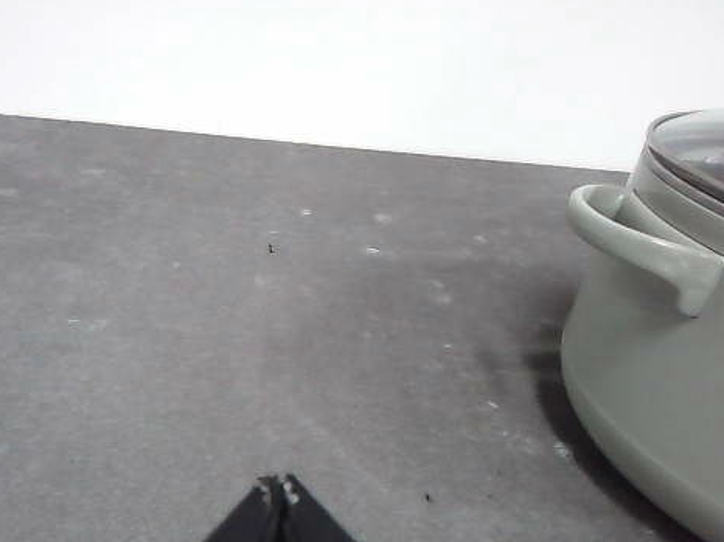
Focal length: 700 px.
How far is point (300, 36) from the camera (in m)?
0.696
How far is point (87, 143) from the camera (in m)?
0.683
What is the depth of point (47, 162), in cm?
62.8
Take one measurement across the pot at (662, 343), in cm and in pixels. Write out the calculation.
Real size ≈ 18.2 cm
Opposite edges: (662, 118), (662, 507)
Apparent size = 507 - 118 = 389 px
